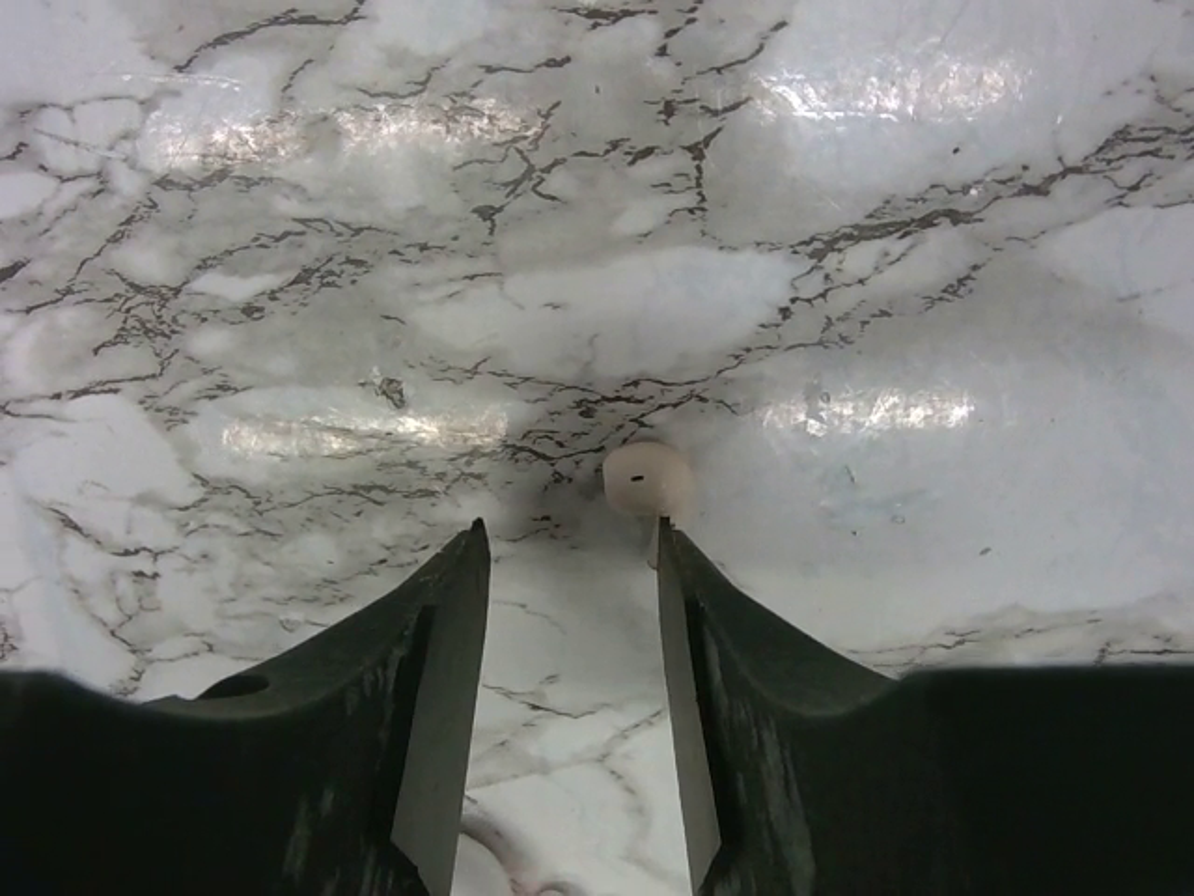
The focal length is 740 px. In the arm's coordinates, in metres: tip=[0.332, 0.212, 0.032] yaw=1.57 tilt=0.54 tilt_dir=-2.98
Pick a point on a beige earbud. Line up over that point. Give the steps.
Beige earbud: pixel (648, 475)
Going straight down, the gripper lands at: (581, 514)
Gap right in the image ≈ 0.014 m
Gap up in the image ≈ 0.010 m
Image right, in the arm's axes = (cos(yaw), sin(yaw)) = (cos(1.57), sin(1.57)) = (0.001, 1.000)
Image up, in the arm's axes = (-sin(yaw), cos(yaw)) = (-1.000, 0.001)
Move = gap right × image right + gap up × image up = 0.014 × (0.001, 1.000) + 0.010 × (-1.000, 0.001) = (-0.010, 0.014) m
Goal = tip + move = (0.332, 0.212) + (-0.010, 0.014) = (0.322, 0.226) m
Distance to move = √((-0.010)² + 0.014²) = 0.017 m
Lined up already (within 0.02 m)? 0.017 < 0.02, so yes
